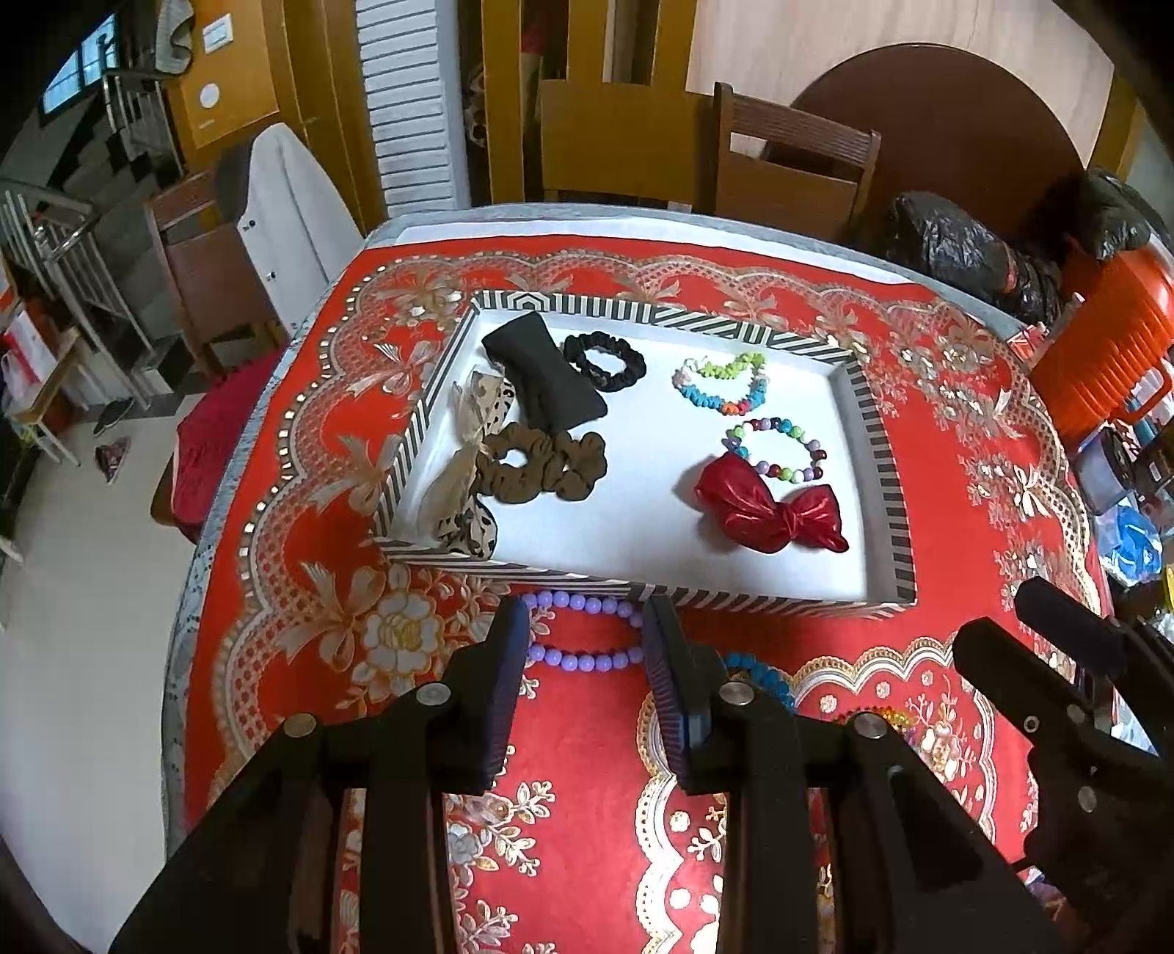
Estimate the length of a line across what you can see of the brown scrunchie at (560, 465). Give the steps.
Actual size ~ 7.9 cm
Opposite edges: (477, 458), (604, 475)
Size in the image = sqrt((604 - 477)**2 + (475 - 458)**2) = 128 px
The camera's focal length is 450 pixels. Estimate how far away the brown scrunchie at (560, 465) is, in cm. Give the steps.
Distance = focal length * actual size / size in the image = 450 * 7.9 / 128 = 27.8 cm
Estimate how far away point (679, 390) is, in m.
0.34
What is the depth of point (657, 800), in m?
0.20
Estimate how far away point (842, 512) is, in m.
0.29
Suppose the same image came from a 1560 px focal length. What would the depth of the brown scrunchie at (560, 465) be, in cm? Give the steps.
Distance = focal length * actual size / size in the image = 1560 * 7.9 / 128 = 96.3 cm
